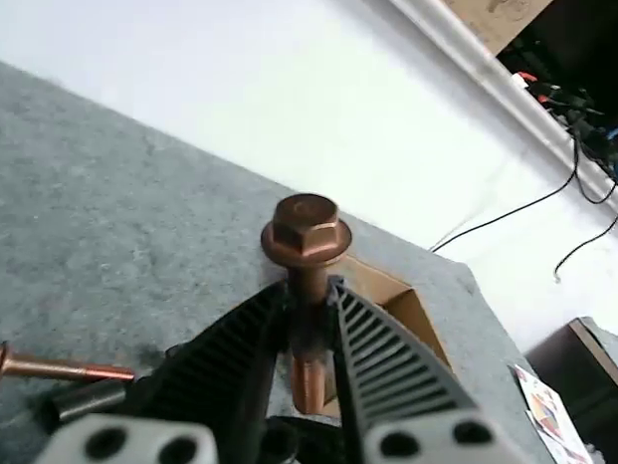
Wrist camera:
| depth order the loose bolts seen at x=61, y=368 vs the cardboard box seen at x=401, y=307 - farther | The cardboard box. |
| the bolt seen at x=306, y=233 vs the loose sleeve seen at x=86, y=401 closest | The bolt. |
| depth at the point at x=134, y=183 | 15 inches. |
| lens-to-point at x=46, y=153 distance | 13 inches. |
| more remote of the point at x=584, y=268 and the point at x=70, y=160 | The point at x=584, y=268. |
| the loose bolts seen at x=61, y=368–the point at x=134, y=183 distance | 7 inches. |
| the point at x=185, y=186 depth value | 17 inches. |
